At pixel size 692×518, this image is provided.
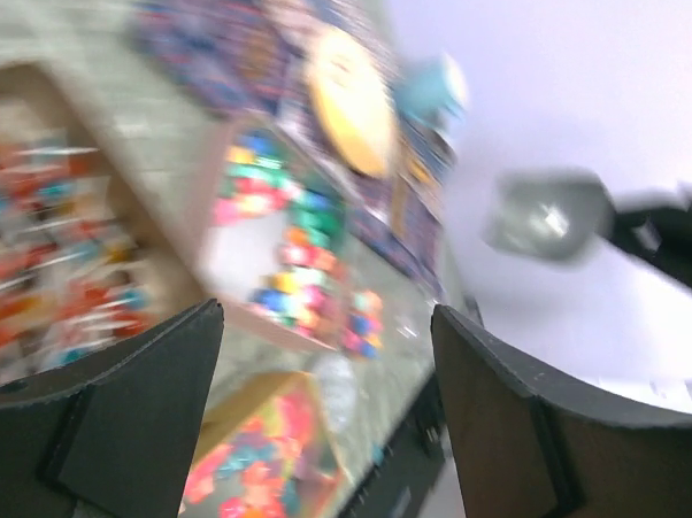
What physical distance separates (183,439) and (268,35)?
0.49 metres

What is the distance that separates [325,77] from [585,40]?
1.488 ft

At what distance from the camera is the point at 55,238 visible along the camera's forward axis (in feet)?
0.89

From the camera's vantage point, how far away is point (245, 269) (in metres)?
0.41

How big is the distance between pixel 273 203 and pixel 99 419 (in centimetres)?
37.3

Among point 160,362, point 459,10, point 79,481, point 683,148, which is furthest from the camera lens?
point 459,10

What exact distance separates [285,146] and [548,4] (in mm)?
575

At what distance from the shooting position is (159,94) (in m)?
0.37

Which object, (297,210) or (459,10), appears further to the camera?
(459,10)

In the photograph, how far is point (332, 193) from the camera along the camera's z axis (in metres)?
0.50

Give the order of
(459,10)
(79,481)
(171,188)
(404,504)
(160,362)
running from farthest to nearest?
(459,10)
(404,504)
(171,188)
(160,362)
(79,481)

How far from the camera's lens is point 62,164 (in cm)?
27.9

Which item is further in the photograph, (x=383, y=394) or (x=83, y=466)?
(x=383, y=394)

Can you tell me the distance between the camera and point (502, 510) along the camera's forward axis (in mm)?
84

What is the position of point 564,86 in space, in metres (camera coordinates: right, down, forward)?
(0.370, -0.291, 0.754)

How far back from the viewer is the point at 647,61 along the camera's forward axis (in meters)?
0.69

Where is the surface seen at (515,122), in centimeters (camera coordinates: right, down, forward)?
(30.5, -24.6, 80.7)

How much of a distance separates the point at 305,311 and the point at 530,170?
57.2 cm

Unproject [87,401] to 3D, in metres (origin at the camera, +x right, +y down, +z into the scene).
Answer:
(-0.042, 0.023, 0.073)

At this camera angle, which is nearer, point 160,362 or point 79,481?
point 79,481

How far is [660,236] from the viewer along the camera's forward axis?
0.39m

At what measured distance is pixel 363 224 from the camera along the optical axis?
1.971 ft

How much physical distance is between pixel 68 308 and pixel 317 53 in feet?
1.42
